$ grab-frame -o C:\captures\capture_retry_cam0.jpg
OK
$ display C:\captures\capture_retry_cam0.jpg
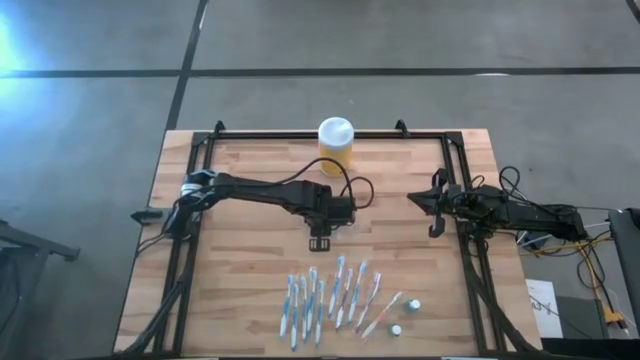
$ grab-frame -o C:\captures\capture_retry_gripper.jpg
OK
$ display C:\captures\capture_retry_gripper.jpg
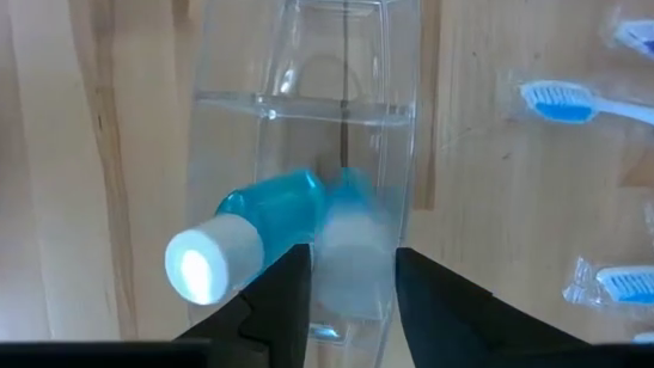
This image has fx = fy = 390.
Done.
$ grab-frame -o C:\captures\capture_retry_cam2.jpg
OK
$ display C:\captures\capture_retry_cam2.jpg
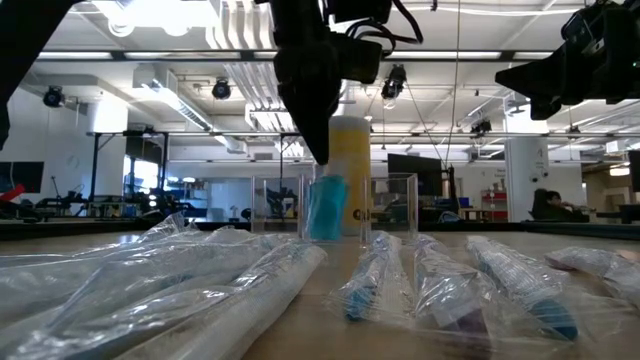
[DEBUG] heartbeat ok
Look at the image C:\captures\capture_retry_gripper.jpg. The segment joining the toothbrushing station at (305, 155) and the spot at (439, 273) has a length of 12.1 centimetres.
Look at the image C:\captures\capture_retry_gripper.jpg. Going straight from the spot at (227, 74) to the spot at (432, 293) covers 16.5 centimetres.
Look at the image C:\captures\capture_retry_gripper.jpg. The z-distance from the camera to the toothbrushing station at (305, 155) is 19.7 centimetres.
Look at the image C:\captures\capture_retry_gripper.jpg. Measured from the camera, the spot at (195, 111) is 20.6 centimetres away.
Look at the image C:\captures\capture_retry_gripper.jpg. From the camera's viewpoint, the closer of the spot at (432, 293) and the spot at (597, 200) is the spot at (432, 293).
